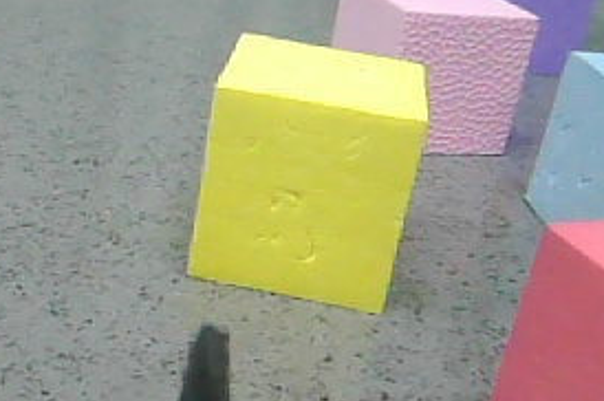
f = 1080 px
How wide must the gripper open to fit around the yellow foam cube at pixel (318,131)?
5.8 centimetres
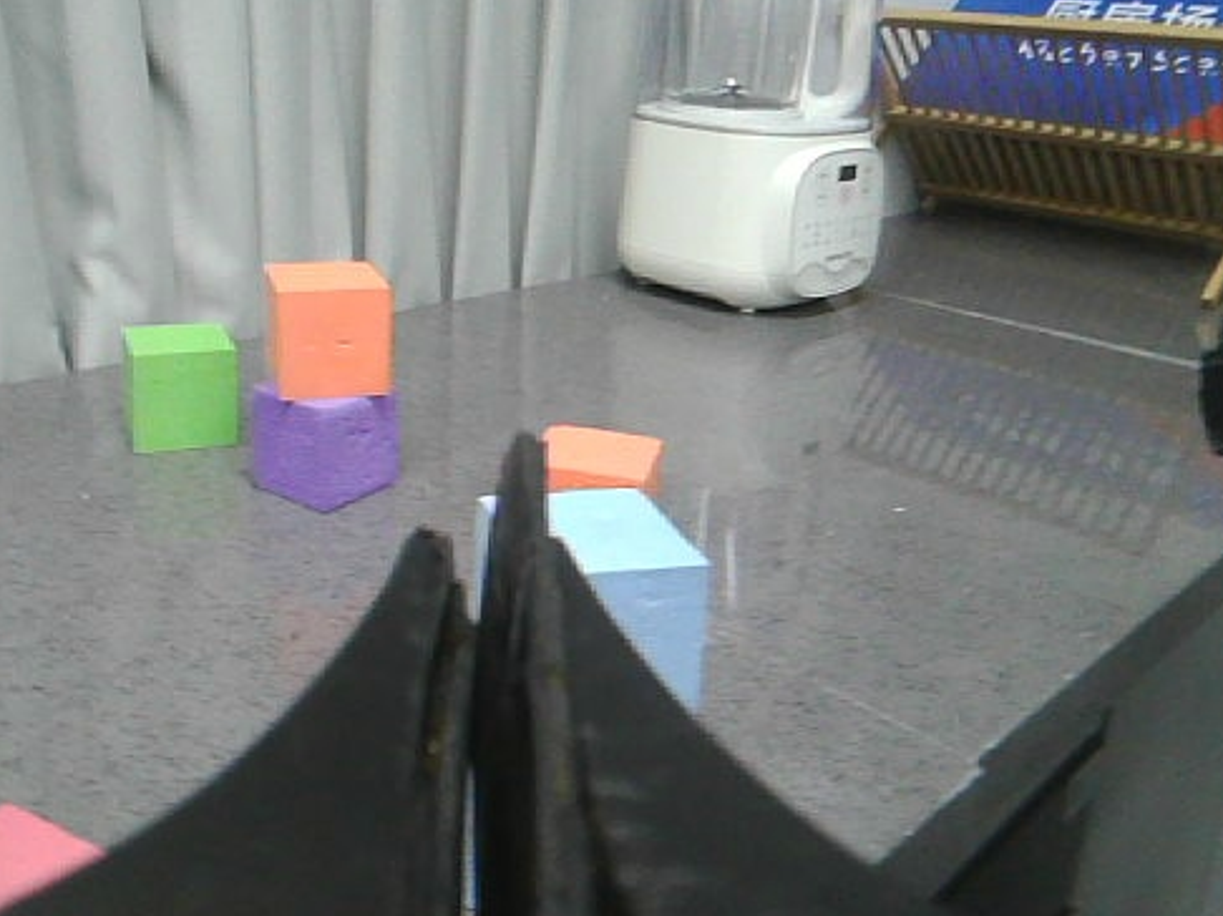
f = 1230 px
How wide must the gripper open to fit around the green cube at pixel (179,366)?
6.3 centimetres
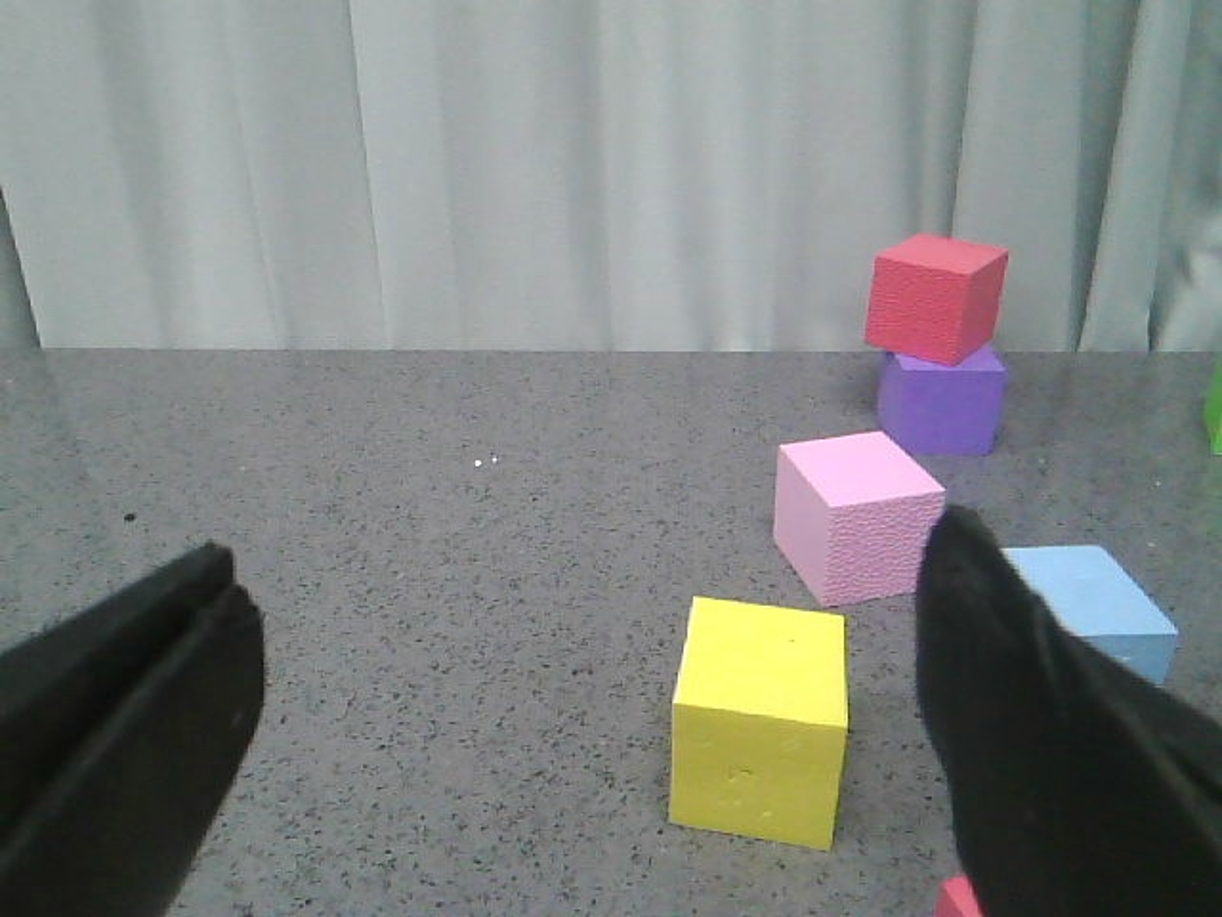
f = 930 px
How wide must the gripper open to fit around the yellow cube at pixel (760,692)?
5.9 centimetres
